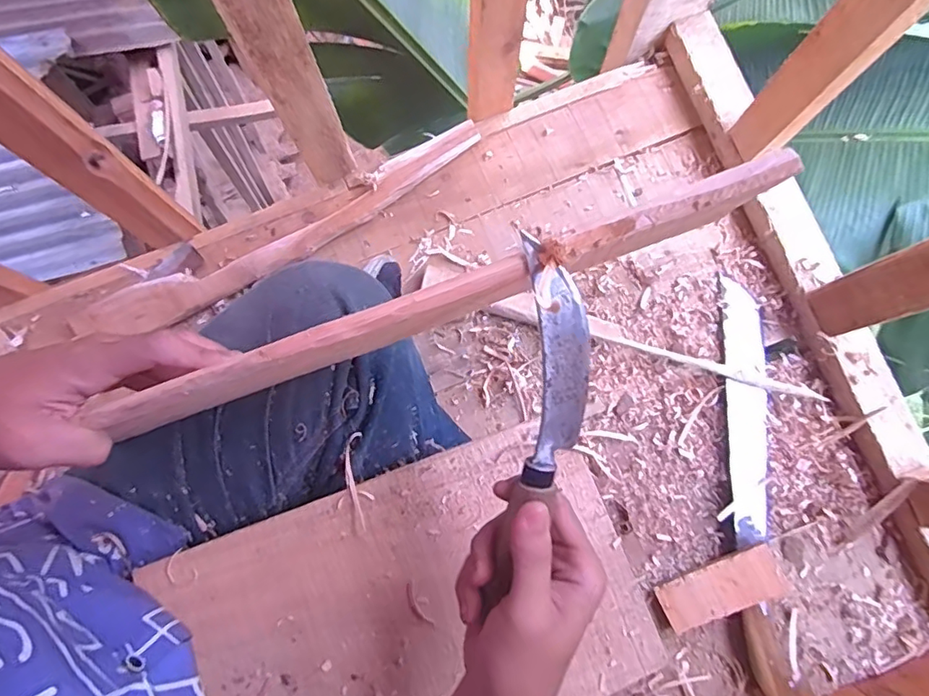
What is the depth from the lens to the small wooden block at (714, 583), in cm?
53.2
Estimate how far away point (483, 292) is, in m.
0.247
